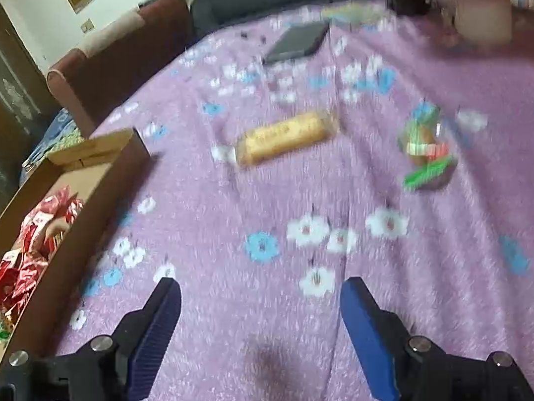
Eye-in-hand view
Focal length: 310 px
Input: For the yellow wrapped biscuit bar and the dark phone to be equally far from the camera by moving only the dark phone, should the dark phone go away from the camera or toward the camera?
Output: toward the camera
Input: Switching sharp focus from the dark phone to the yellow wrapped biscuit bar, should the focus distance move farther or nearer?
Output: nearer
